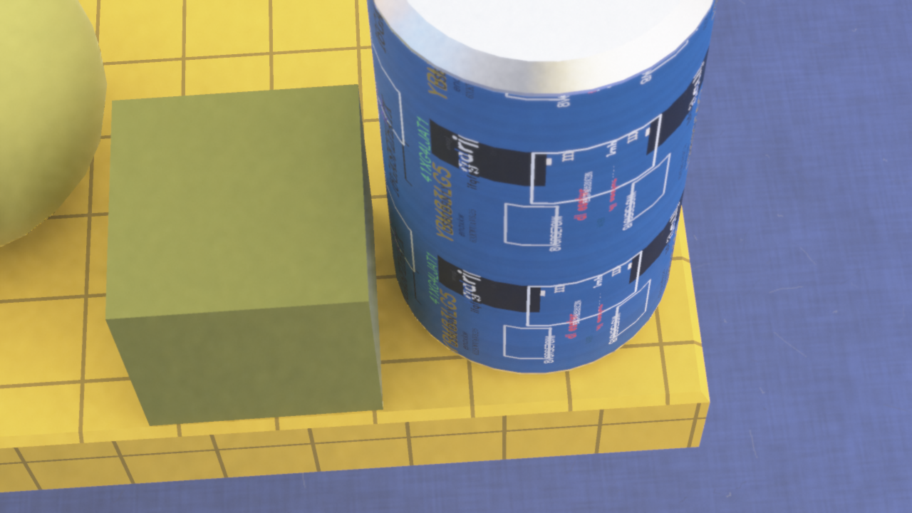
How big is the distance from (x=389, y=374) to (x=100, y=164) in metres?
0.093

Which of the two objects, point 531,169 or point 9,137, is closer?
point 531,169

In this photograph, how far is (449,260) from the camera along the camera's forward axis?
0.379 metres

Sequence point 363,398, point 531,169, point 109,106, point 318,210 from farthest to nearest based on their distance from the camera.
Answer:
point 109,106 > point 363,398 > point 318,210 > point 531,169

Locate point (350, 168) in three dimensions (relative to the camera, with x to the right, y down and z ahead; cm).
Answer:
(-2.2, -1.9, 38.4)

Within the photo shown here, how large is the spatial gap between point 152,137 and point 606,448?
0.133 meters

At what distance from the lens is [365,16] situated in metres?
0.470

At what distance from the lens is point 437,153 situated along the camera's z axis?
0.344 meters

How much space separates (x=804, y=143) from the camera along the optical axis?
3.981 feet

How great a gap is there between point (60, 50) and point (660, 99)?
0.143m

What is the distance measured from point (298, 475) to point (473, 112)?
802mm

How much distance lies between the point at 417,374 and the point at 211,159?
0.073 meters

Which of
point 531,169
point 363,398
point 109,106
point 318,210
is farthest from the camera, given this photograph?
point 109,106

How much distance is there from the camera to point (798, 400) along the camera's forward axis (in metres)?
1.122

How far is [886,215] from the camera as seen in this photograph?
118.5 cm

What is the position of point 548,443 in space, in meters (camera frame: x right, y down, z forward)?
(0.022, 0.045, 0.432)

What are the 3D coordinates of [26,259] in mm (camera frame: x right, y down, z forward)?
(-104, 1, 437)

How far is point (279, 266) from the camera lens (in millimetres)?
373

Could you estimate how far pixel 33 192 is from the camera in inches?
15.83

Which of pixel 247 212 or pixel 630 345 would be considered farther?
pixel 630 345

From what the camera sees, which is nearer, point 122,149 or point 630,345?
point 122,149

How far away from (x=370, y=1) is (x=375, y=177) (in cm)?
12.0

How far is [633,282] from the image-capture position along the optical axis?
15.41 inches
